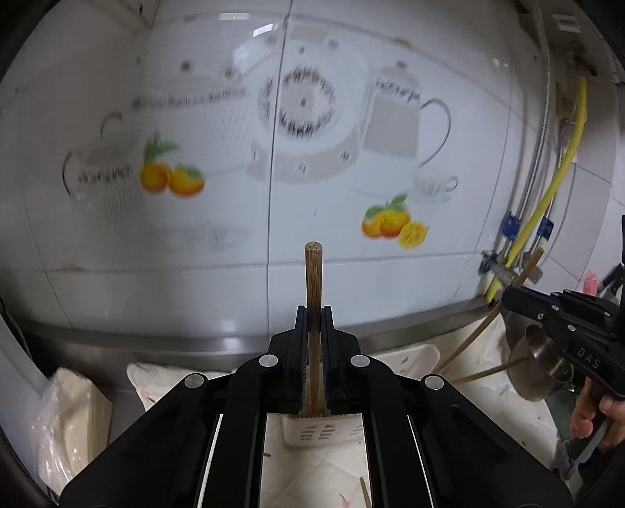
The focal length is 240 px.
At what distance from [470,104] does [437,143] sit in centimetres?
8.1

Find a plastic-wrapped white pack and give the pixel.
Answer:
(71, 414)

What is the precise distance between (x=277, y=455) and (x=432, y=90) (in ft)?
1.585

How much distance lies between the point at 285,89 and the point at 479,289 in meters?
0.481

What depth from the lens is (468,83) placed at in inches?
7.61

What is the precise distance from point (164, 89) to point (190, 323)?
0.855 feet

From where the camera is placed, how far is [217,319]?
0.888 ft

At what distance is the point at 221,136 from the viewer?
175 millimetres

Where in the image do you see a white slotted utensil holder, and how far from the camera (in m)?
(313, 431), 0.193 m

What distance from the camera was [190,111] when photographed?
0.156 meters

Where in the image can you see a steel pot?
(543, 362)

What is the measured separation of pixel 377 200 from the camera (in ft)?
0.807

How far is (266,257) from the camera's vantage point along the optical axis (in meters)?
0.246

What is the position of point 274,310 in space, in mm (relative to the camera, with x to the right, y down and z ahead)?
(-49, 70, 285)

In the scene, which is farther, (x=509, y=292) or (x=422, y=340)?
(x=422, y=340)

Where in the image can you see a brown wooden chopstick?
(313, 276)

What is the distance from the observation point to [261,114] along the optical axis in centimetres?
17.5

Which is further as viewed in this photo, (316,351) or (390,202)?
(390,202)

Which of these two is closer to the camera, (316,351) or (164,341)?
(316,351)

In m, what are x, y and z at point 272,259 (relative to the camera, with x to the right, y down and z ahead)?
(-0.045, 0.007, 0.249)

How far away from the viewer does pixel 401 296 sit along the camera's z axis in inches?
13.25
